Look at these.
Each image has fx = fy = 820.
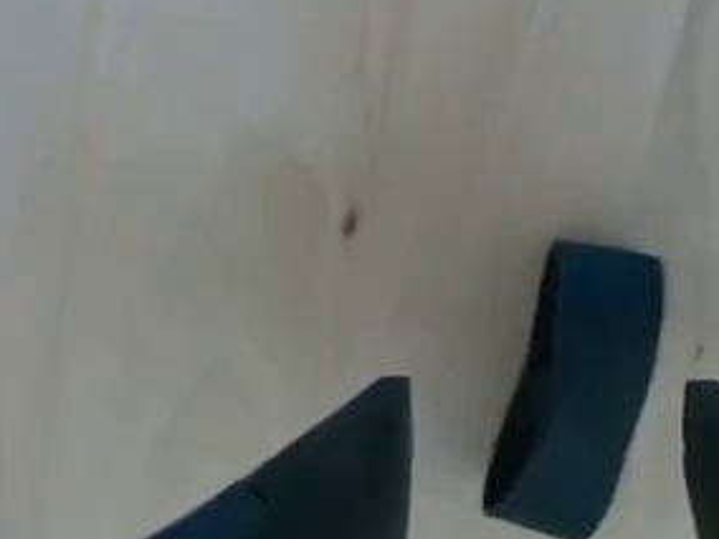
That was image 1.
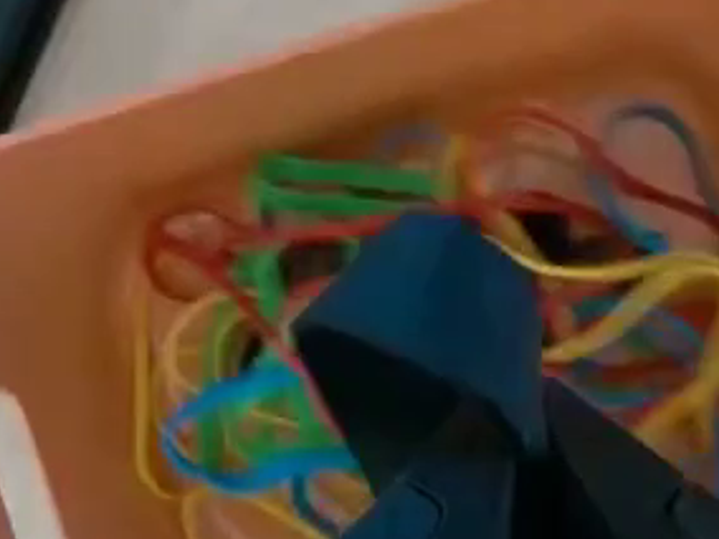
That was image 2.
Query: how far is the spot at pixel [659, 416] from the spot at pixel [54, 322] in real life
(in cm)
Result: 15.6 cm
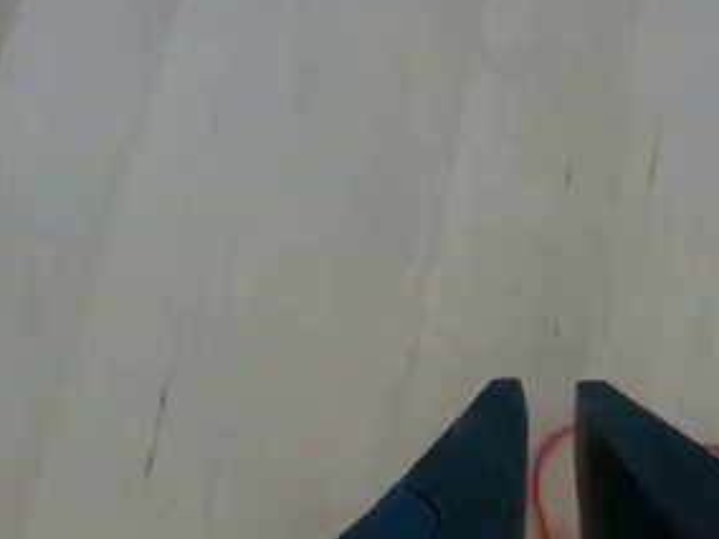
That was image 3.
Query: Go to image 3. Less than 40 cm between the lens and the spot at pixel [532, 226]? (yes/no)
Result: yes
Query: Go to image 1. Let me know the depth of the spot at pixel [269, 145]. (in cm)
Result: 14.1 cm
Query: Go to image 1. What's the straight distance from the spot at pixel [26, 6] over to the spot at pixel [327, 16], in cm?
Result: 4.7 cm
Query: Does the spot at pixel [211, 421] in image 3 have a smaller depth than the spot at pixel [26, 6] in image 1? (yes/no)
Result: no
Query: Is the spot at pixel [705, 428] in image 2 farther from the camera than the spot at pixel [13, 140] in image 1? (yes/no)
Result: yes
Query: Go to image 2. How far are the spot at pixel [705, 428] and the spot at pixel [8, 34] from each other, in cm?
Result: 21.9 cm
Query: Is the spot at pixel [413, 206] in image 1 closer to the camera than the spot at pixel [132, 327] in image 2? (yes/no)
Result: yes
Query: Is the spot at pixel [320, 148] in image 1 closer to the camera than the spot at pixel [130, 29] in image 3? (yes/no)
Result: yes
